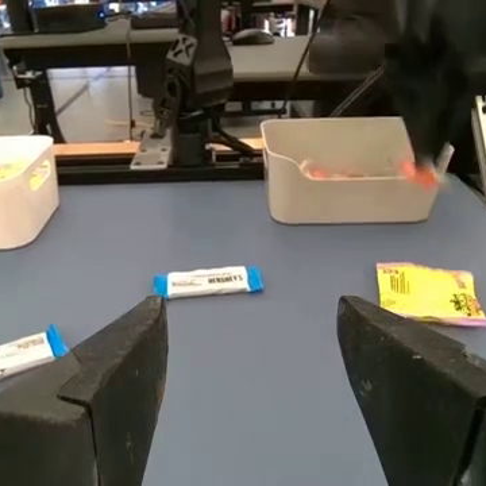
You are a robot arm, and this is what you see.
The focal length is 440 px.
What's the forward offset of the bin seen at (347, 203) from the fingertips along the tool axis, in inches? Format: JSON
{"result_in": 14.0}
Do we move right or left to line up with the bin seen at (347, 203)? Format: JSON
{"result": "right"}
